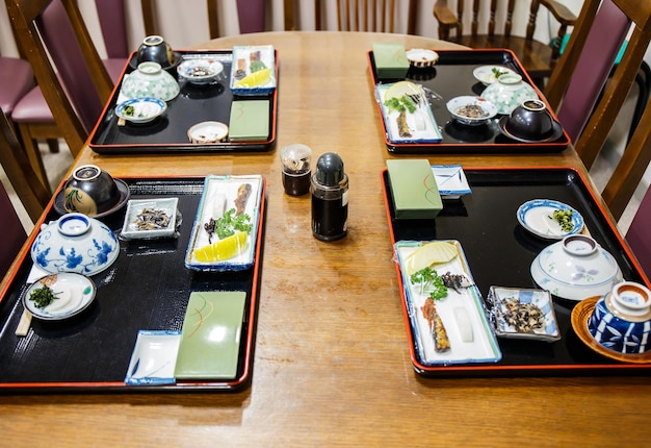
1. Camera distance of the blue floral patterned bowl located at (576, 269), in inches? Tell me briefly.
The blue floral patterned bowl located at (576, 269) sits 48.5 in from the camera.
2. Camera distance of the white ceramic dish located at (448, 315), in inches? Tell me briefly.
The white ceramic dish located at (448, 315) sits 47.0 in from the camera.
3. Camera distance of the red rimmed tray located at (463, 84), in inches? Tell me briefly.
The red rimmed tray located at (463, 84) sits 68.6 in from the camera.
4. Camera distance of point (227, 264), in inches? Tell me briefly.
Point (227, 264) sits 49.6 in from the camera.
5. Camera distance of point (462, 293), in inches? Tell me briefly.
Point (462, 293) sits 48.3 in from the camera.
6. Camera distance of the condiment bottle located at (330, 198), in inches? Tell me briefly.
The condiment bottle located at (330, 198) sits 50.5 in from the camera.
